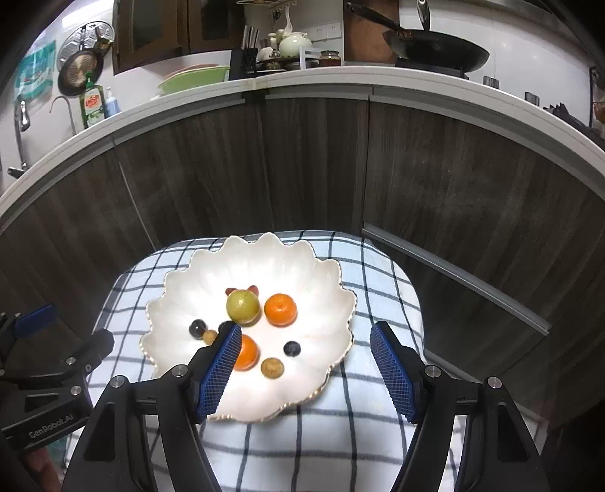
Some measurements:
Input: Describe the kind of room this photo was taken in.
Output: It is a kitchen with dark wood-grain cabinets and a pale curved-looking countertop.
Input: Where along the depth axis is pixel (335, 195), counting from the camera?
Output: 60.1 cm or so.
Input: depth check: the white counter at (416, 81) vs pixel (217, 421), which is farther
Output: I'd go with the white counter at (416, 81).
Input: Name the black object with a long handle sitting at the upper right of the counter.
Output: It is a frying pan or wok.
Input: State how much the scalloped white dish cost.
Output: The photo doesn't show what the dish cost, so I can't tell.
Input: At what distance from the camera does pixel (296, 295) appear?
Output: Close to 34.8 cm.
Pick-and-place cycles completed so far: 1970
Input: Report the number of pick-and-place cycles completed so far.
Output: 1970 cycles
